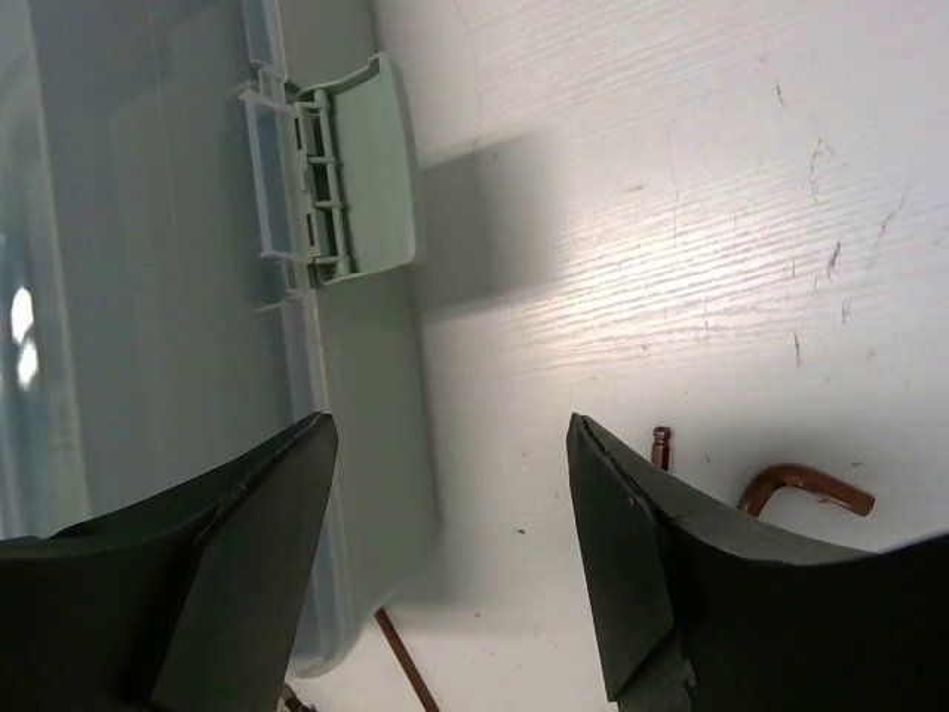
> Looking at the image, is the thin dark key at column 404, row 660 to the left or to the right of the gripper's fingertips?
left
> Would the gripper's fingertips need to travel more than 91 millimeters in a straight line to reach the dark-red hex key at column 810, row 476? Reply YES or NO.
YES
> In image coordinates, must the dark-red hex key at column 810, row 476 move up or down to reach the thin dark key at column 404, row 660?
down
